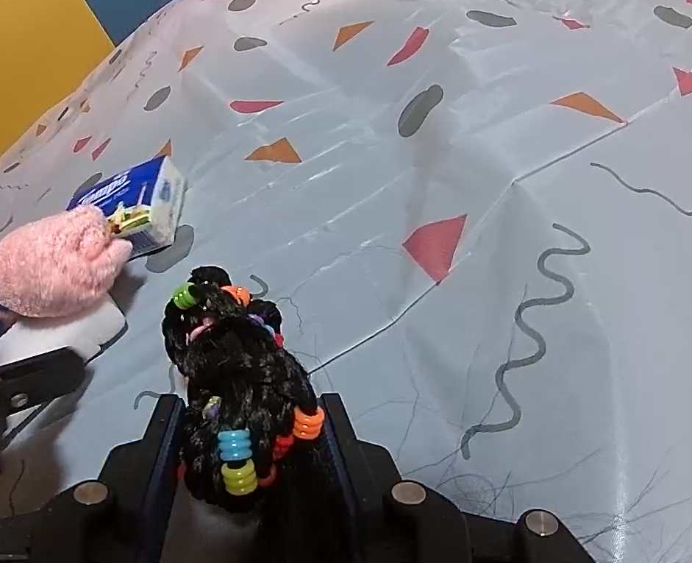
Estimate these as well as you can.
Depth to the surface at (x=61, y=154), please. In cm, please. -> The depth is 41.8 centimetres.
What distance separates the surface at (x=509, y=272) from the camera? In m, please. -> It's roughly 0.136 metres from the lens.
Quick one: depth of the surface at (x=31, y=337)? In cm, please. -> That's 16.0 centimetres.
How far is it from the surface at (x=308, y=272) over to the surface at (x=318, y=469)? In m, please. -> Around 0.088 metres.
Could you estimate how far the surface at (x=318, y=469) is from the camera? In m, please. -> Somewhere near 0.090 metres.
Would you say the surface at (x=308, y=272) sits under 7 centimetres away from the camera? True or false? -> False
